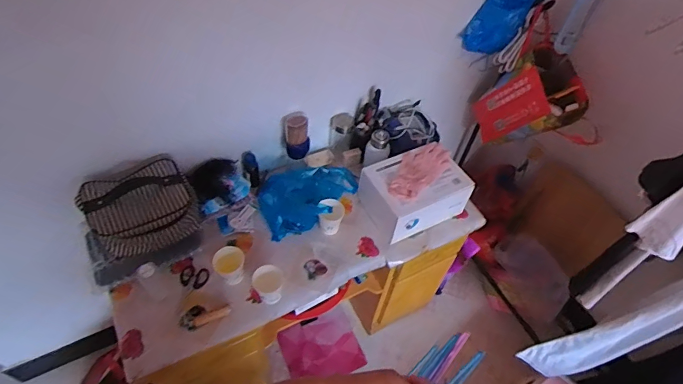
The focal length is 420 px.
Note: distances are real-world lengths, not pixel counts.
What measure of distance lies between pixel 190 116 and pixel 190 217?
236 millimetres

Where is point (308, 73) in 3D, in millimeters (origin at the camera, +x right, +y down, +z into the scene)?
(-86, -312, 1091)

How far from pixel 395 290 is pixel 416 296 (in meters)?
0.175

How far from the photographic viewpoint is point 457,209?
1.151m

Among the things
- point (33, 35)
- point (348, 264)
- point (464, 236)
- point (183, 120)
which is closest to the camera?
point (33, 35)

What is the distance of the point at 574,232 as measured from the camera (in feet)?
5.024

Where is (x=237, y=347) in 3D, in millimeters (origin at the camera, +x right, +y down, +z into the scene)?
(-262, 393, 1055)

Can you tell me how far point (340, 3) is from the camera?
1034mm

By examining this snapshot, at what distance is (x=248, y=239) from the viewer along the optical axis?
109.0 centimetres

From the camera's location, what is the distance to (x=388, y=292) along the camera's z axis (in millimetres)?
1300

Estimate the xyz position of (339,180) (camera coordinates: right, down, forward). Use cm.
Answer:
(-0.7, -3.1, 115.2)

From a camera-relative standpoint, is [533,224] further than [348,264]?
Yes

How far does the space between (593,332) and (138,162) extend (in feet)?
3.925

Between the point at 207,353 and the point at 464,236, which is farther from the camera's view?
the point at 464,236

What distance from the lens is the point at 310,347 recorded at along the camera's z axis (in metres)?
1.545

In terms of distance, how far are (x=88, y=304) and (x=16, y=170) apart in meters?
0.639

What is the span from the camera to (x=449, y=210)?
1.131 metres

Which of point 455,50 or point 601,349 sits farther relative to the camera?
point 455,50

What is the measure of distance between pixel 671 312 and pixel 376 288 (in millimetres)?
714

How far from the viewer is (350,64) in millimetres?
1192

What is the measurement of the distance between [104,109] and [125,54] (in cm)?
15.3

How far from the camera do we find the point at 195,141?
101.7 centimetres

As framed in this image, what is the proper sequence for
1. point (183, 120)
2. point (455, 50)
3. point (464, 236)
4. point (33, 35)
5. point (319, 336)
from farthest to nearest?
point (319, 336) → point (455, 50) → point (464, 236) → point (183, 120) → point (33, 35)
